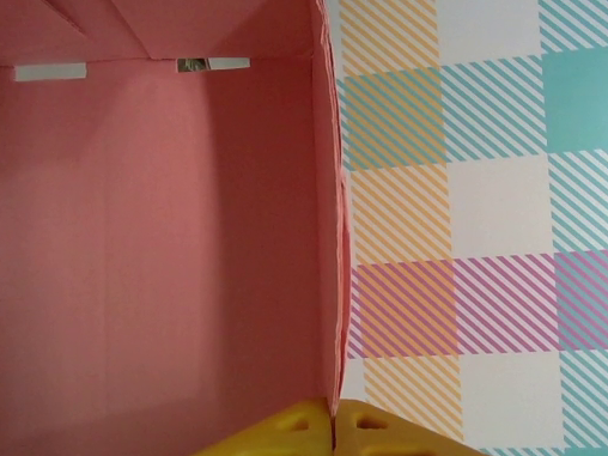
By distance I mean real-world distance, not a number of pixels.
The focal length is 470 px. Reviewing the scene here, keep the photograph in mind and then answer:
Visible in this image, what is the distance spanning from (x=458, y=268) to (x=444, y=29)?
215 mm

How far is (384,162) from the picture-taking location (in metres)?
0.430

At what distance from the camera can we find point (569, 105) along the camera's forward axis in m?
0.402

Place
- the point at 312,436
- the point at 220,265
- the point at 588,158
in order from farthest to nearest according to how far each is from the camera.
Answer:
the point at 588,158, the point at 220,265, the point at 312,436

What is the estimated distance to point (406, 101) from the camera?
42.8cm

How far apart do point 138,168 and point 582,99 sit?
404 millimetres

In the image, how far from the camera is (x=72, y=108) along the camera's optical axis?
0.134 metres

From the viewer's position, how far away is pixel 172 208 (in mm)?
132

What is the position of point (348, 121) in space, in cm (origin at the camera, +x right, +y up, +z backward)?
(4.2, 9.8, -43.7)

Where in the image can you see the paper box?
(128, 237)

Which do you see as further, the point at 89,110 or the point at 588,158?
the point at 588,158

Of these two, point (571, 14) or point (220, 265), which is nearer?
point (220, 265)

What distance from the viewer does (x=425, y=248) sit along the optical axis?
0.423 m

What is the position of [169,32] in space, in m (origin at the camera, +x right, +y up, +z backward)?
(-0.033, 0.047, -0.117)

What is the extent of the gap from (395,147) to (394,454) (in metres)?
0.382

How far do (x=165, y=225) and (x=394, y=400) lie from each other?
35.6 cm

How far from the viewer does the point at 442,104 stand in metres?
0.423

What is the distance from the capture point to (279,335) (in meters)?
0.127
